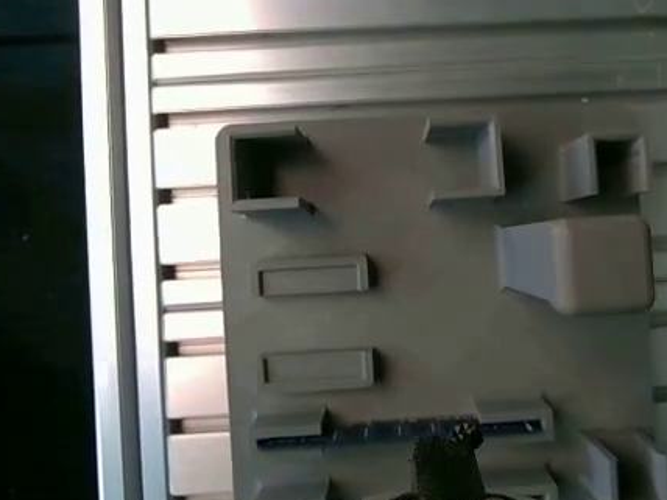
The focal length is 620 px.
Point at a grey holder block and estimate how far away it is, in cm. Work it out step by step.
Pixel: (588, 265)
Edges: (572, 219), (578, 314)
Size in pixels = sqrt((578 - 572)^2 + (314 - 219)^2) = 95 px
True size: about 2.8 cm
Depth = focal length * true size / size in pixels = 620 * 2.8 / 95 = 18.3 cm
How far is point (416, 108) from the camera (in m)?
0.324
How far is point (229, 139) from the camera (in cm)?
27.8
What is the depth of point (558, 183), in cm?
31.8
